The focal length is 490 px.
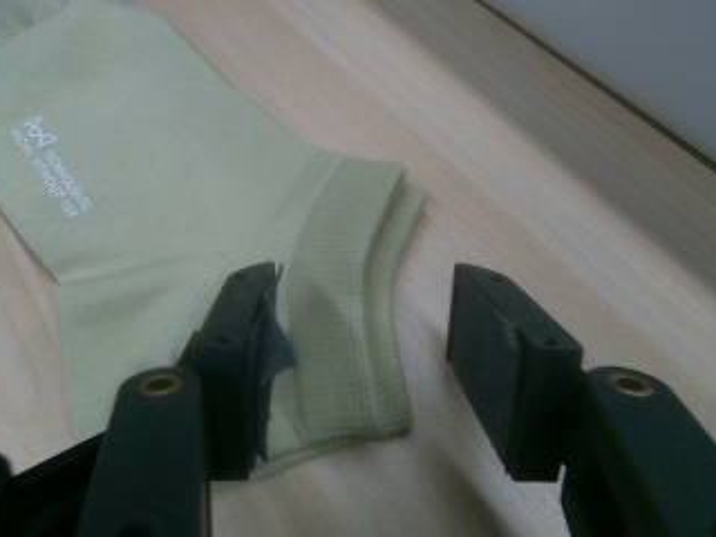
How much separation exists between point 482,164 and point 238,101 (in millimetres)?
79

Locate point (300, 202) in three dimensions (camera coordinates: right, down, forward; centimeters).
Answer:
(-1.5, -1.7, 12.1)

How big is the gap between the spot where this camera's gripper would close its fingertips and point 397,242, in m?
0.02

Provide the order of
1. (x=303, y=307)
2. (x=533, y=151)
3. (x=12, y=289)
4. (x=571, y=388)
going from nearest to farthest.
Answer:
(x=571, y=388), (x=303, y=307), (x=12, y=289), (x=533, y=151)

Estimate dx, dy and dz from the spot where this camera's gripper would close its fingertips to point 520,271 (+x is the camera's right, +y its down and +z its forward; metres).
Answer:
(0.042, -0.006, 0.015)

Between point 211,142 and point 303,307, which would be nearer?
point 303,307

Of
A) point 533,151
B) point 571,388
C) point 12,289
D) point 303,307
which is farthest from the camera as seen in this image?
point 533,151

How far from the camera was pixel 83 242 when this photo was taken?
5.14 inches

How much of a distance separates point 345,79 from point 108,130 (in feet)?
0.26

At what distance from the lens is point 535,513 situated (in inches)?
4.06

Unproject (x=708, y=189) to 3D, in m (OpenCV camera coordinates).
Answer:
(0.095, -0.022, 0.140)

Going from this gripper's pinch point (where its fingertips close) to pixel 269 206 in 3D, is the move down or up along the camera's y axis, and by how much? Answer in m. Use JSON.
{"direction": "up", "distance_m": 0.023}

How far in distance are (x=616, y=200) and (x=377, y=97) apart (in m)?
0.08

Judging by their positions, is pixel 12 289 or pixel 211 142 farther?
pixel 211 142

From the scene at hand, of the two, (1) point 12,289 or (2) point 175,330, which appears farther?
(1) point 12,289

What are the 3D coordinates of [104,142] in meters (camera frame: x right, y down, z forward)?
(-0.080, -0.040, 0.147)

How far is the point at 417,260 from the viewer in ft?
0.42

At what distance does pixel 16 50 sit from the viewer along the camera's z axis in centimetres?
16.7

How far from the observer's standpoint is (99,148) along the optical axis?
0.15 m

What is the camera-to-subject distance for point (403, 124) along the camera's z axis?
151mm

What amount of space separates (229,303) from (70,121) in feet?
0.38

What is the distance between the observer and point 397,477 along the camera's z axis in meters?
0.11

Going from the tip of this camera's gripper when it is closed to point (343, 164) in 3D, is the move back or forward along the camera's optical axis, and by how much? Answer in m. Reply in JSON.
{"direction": "forward", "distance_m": 0.025}

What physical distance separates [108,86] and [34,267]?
6.9cm

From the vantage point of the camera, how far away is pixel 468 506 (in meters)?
0.10

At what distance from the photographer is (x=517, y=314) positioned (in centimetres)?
7.7
